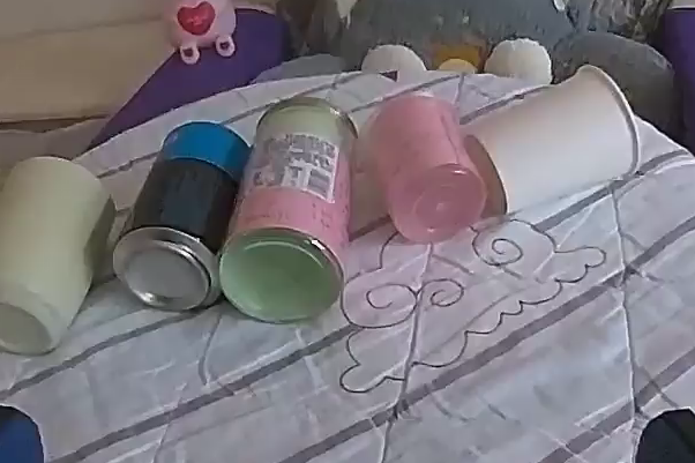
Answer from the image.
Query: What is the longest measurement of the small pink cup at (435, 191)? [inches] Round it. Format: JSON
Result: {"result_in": 3}
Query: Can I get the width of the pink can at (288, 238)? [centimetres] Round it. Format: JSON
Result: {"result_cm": 6}
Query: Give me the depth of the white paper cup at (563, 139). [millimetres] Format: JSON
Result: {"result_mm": 390}
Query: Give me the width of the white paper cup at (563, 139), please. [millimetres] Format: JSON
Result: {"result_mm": 64}
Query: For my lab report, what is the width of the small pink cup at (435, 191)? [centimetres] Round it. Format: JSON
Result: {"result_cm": 5}
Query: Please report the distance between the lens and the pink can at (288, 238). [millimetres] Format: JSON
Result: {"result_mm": 356}
